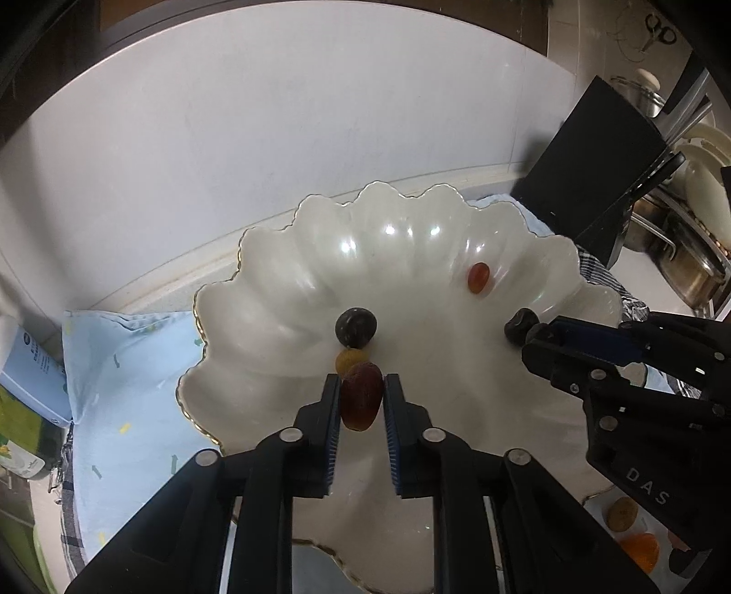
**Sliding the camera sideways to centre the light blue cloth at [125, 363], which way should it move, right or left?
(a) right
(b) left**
b

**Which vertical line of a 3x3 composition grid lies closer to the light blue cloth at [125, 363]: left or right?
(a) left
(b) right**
a

